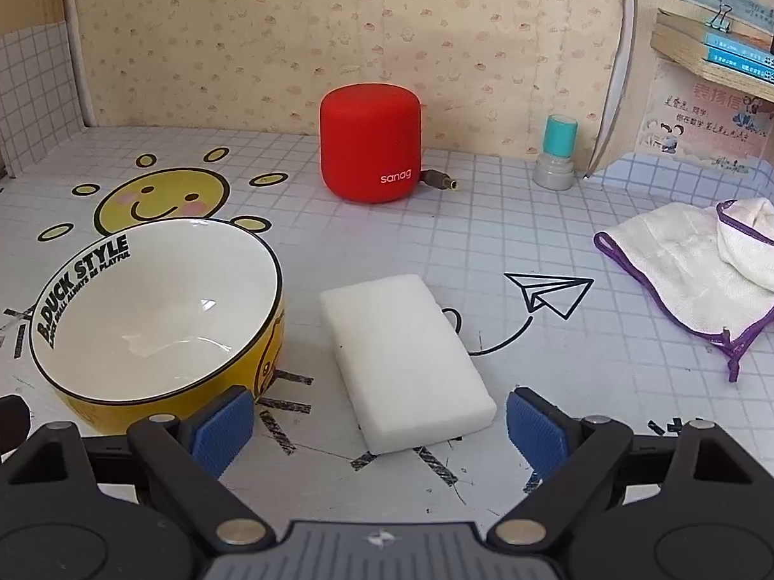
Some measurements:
Operator: To find the white purple-edged cloth near <723, 268> in a copy of this photo rotated 180 degrees, should you look on the left or right?
[A] left [B] right
Robot: [A] left
Operator: If the gripper traveled in a straight line from the camera to each object, which trip would be longer, the white sponge block near <415, 389> or the red cylindrical speaker?
[A] the red cylindrical speaker [B] the white sponge block
Robot: [A] the red cylindrical speaker
Operator: If a photographer sorted just the white sponge block near <415, 389> and the red cylindrical speaker into near and far layers, would the white sponge block near <415, 389> go in the background or the foreground?
[A] the foreground [B] the background
Robot: [A] the foreground
Operator: If the white purple-edged cloth near <723, 268> were dragged vertically to the bottom of the photo, would the bottom-right quarter contain it?
[A] no [B] yes
Robot: [B] yes
